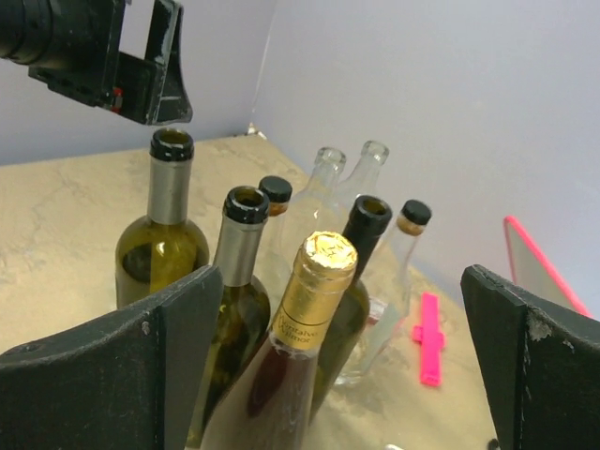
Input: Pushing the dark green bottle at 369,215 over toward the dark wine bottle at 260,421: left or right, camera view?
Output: left
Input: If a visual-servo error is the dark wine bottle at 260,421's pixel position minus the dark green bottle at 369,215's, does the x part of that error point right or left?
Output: left
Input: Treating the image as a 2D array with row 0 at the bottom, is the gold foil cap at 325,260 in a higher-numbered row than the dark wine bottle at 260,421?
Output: yes
